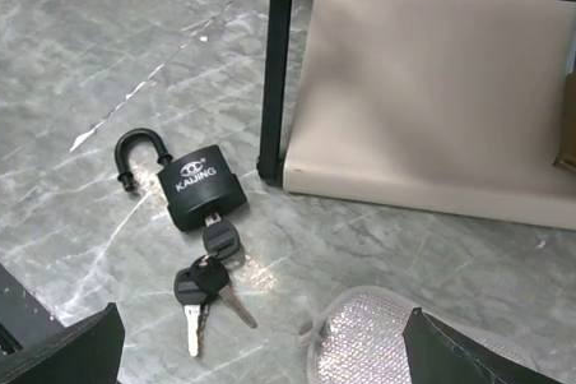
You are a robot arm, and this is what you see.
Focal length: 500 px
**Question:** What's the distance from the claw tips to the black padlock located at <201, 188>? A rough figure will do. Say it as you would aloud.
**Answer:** twenty-four centimetres

